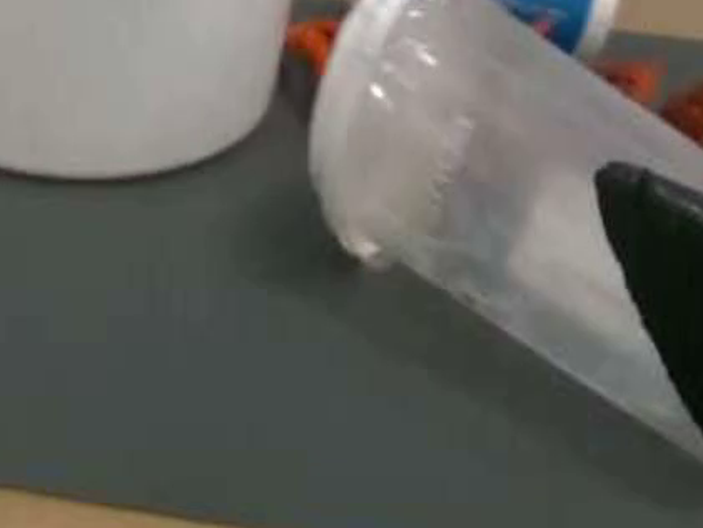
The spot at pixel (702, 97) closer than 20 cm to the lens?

Nope

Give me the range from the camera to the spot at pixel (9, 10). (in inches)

11.0

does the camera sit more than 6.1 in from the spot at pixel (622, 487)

Yep

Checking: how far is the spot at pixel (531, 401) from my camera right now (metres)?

0.273

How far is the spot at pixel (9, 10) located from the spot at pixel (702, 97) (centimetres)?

30.7

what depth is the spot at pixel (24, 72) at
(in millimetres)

294

